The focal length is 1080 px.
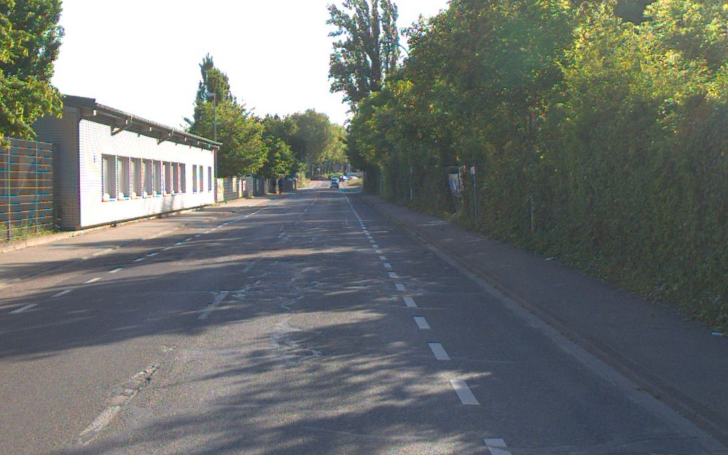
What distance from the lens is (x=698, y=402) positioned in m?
7.60

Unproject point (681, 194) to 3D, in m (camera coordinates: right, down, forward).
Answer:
(3.93, -0.39, 13.37)

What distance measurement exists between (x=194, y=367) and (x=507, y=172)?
60.8ft

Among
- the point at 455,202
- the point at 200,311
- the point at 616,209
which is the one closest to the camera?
the point at 200,311

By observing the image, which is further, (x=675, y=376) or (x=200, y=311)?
(x=200, y=311)

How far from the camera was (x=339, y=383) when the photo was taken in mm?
8145

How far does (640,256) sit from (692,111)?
3.65 m

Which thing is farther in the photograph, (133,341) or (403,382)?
(133,341)

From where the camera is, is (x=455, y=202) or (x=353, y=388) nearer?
(x=353, y=388)

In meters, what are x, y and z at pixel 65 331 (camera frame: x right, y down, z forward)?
(-3.06, 1.02, 11.09)

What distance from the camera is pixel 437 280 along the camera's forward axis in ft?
53.7

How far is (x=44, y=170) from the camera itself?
32.2m

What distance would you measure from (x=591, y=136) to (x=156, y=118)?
28.2 metres

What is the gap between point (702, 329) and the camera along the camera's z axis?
1083cm

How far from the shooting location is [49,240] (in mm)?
28428

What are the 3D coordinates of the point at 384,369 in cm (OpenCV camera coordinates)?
(16, 107, 866)

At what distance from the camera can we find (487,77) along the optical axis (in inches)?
903

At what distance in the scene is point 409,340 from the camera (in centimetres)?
1037

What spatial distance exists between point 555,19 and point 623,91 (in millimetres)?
5564

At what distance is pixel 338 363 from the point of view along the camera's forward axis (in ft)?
29.9

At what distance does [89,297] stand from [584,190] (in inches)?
340

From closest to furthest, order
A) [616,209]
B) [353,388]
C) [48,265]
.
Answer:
[353,388] < [616,209] < [48,265]

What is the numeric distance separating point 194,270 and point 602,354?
980 cm
